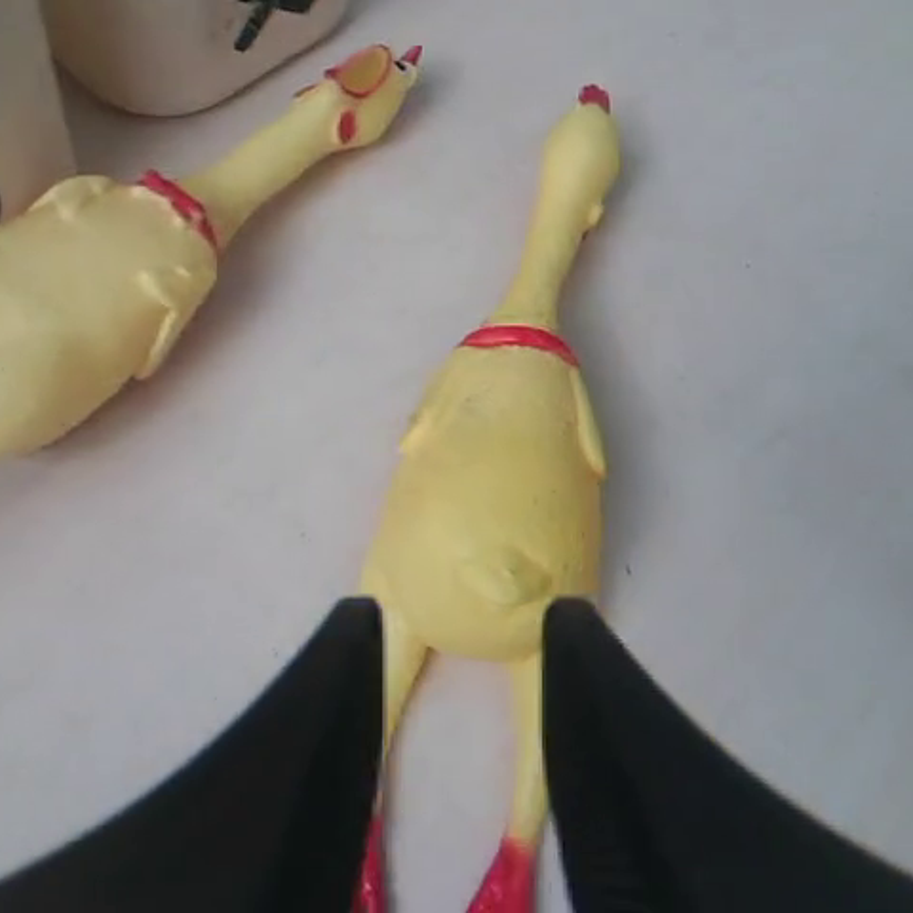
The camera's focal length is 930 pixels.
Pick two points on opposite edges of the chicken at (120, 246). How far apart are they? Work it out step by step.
Actual size ~ 8.1 cm
Edges: (89, 175), (166, 353)
Apparent size = sqrt((166 - 89)**2 + (353 - 175)**2) = 194 px
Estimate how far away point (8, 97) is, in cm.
35.3
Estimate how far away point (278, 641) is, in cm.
36.2
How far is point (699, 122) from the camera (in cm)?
51.5
